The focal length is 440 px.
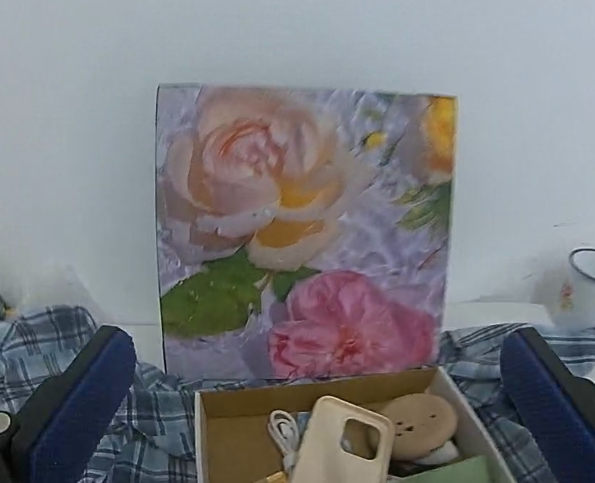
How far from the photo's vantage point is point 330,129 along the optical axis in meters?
0.41

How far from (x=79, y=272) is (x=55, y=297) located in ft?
0.14

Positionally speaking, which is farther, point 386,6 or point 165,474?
point 386,6

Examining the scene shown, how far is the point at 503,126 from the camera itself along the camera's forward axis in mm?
492

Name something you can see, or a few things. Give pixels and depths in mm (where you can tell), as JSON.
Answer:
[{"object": "floral picture board", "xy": [305, 228], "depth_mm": 425}, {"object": "open cardboard box", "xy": [240, 472], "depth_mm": 339}, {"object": "white cable", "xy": [285, 433]}]

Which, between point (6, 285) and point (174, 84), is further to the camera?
point (6, 285)

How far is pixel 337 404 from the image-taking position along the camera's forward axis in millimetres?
361

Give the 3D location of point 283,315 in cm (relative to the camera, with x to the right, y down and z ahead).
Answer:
(-1.4, 7.5, 43.9)

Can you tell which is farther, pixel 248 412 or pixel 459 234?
pixel 459 234

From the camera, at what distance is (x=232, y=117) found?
0.40 m

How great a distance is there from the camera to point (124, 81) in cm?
40.4

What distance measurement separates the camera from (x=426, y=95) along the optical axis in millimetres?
413

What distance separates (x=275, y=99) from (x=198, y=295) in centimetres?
20.4

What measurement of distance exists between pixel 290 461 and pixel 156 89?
36.8 centimetres

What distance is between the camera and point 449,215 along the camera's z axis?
1.433 feet

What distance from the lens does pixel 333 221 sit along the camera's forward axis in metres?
0.43

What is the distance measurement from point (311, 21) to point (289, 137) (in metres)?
0.13

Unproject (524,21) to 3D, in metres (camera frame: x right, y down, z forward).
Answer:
(0.277, -0.264, 0.437)
